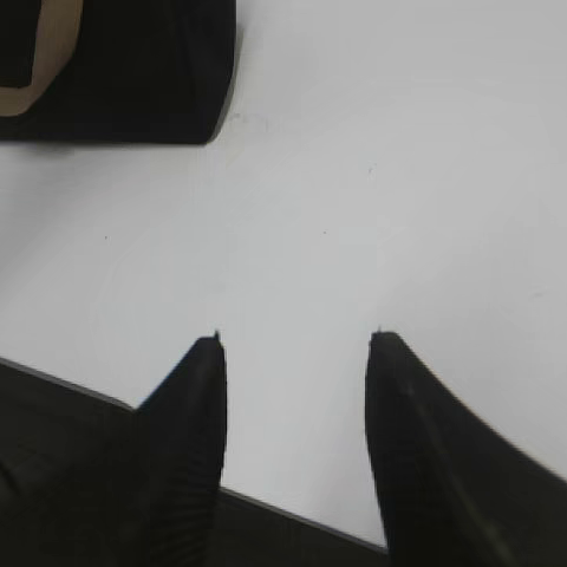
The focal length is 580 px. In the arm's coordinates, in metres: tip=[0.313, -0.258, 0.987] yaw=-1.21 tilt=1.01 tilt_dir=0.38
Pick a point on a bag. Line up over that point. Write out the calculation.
Bag: at (19, 70)
Going straight down, the gripper lands at: (304, 534)
Error right in the image ≈ -0.186 m
Error up in the image ≈ 0.281 m
Image right, in the arm's axes = (cos(yaw), sin(yaw)) = (cos(-1.21), sin(-1.21)) = (0.353, -0.936)
Image up, in the arm's axes = (-sin(yaw), cos(yaw)) = (0.936, 0.353)
Move = error right × image right + error up × image up = -0.186 × (0.353, -0.936) + 0.281 × (0.936, 0.353) = (0.197, 0.273) m
Goal = tip + move = (0.313, -0.258) + (0.197, 0.273) = (0.510, 0.015) m
Distance to move = √(0.197² + 0.273²) = 0.337 m
Lined up already (within 0.02 m)? 0.337 ≥ 0.02, so no
